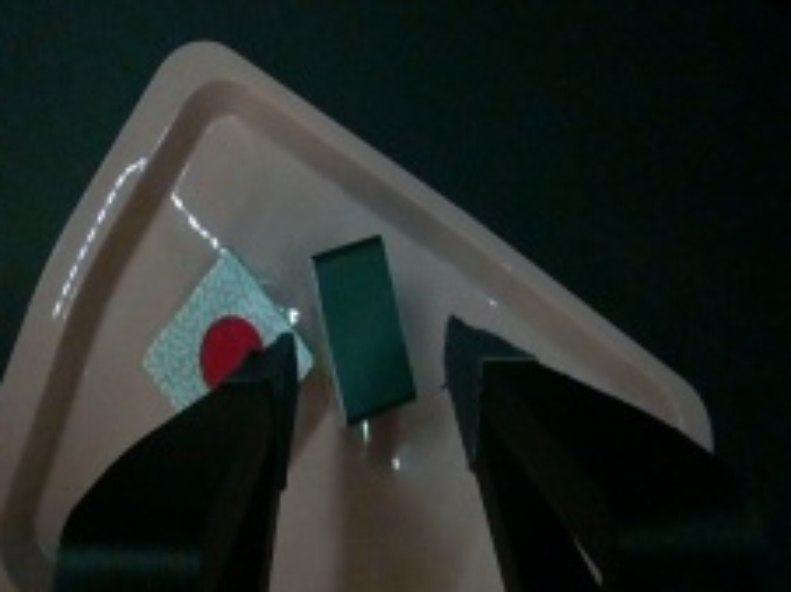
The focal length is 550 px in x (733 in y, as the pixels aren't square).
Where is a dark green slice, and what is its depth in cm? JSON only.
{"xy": [358, 324], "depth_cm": 15.1}
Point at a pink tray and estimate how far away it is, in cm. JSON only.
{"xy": [159, 211], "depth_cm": 18.3}
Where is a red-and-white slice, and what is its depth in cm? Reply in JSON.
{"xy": [218, 359], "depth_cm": 16.0}
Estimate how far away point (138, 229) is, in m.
0.180
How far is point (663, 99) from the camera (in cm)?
21.6
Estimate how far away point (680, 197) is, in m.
0.212
